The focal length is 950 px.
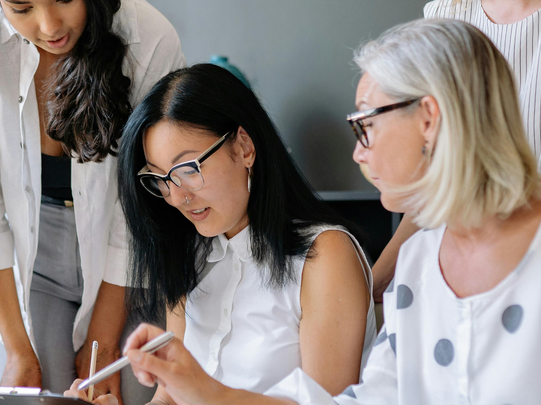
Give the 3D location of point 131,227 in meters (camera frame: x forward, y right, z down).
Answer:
(1.71, -0.25, 0.04)

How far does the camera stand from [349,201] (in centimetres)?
245

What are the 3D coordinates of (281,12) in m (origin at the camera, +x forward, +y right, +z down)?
(2.79, 0.03, -0.56)

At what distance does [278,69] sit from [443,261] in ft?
5.31

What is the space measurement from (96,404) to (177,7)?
1860mm

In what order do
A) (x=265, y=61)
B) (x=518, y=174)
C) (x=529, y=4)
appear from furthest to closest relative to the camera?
1. (x=265, y=61)
2. (x=529, y=4)
3. (x=518, y=174)

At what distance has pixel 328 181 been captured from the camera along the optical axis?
2718 mm

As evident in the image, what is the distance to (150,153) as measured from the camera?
1625 millimetres

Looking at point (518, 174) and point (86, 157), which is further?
point (86, 157)

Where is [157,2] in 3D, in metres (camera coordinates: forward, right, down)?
(2.95, -0.35, -0.62)

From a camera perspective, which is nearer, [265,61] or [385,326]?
[385,326]

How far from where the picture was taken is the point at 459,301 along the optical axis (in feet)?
3.85

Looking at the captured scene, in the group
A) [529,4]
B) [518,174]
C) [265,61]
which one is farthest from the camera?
[265,61]

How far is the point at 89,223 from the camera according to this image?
188 cm

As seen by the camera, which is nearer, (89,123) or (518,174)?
(518,174)

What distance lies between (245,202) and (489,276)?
573mm

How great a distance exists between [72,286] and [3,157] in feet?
0.99

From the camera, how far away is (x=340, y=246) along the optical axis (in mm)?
1568

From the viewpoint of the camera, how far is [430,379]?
1.21m

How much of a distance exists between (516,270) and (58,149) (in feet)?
3.53

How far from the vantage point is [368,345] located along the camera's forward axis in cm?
156

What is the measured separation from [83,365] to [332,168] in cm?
106

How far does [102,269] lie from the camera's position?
1920mm
